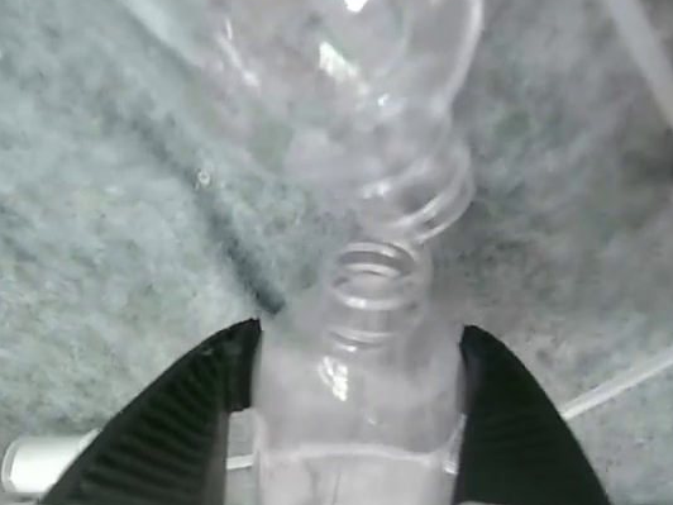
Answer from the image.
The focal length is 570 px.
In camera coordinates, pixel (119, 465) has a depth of 8.9 cm.
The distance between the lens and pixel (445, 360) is 12.1 cm.
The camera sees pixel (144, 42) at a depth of 10.1 cm.
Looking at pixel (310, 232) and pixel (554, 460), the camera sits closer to pixel (554, 460).
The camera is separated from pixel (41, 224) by 12.6 cm.
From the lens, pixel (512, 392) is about 10.7 cm away.
